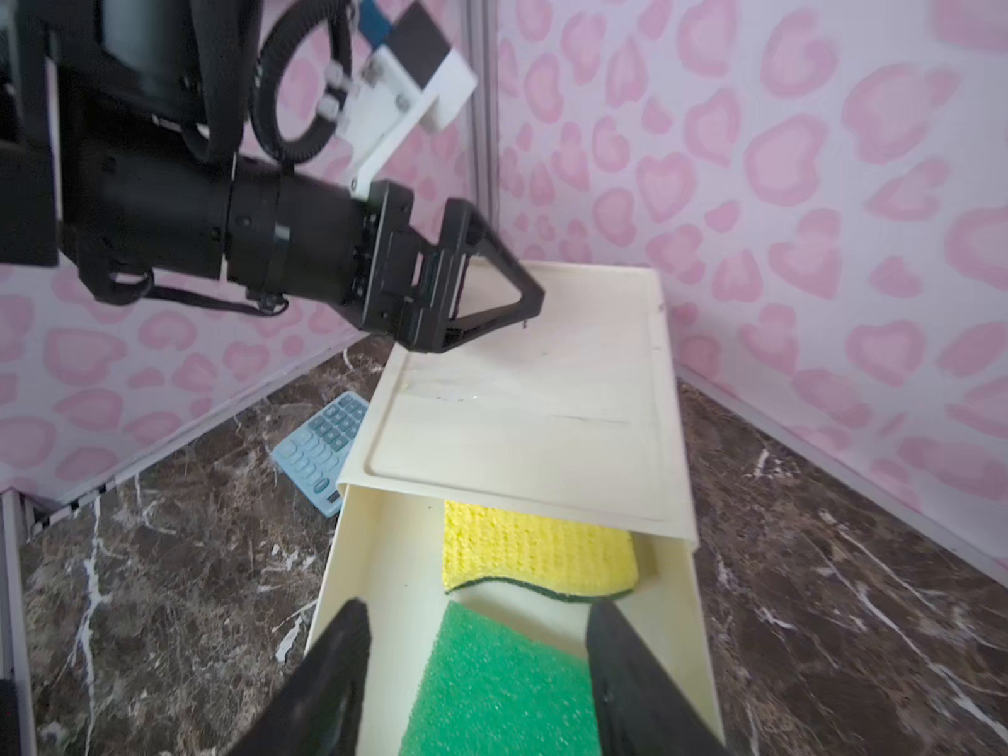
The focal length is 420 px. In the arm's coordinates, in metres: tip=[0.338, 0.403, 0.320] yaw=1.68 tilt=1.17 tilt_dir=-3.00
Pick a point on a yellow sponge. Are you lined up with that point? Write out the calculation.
Yellow sponge: pixel (537, 550)
Spot straight below the gripper: (497, 702)
Error right in the picture ≈ 0.024 m
Error up in the picture ≈ 0.067 m
Picture right, in the arm's axes = (cos(yaw), sin(yaw)) = (cos(1.68), sin(1.68)) = (-0.109, 0.994)
Picture up, in the arm's axes = (-sin(yaw), cos(yaw)) = (-0.994, -0.109)
Move = error right × picture right + error up × picture up = 0.024 × (-0.109, 0.994) + 0.067 × (-0.994, -0.109) = (-0.069, 0.017) m
New position = tip + move = (0.338, 0.403) + (-0.069, 0.017) = (0.269, 0.420) m
Distance to move = √((-0.069)² + 0.017²) = 0.071 m
Lined up (within 0.02 m)? 0.071 ≥ 0.02, so no
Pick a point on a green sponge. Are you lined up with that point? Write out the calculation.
Green sponge: pixel (496, 687)
Spot straight below the gripper: (497, 702)
Error right in the picture ≈ 0.000 m
Error up in the picture ≈ 0.006 m
Picture right, in the arm's axes = (cos(yaw), sin(yaw)) = (cos(1.68), sin(1.68)) = (-0.109, 0.994)
Picture up, in the arm's axes = (-sin(yaw), cos(yaw)) = (-0.994, -0.109)
Move = error right × picture right + error up × picture up = 0.000 × (-0.109, 0.994) + 0.006 × (-0.994, -0.109) = (-0.006, -0.001) m
New position = tip + move = (0.338, 0.403) + (-0.006, -0.001) = (0.332, 0.402) m
Distance to move = √((-0.006)² + (-0.001)²) = 0.006 m
Lined up (within 0.02 m)? 0.006 < 0.02, so yes
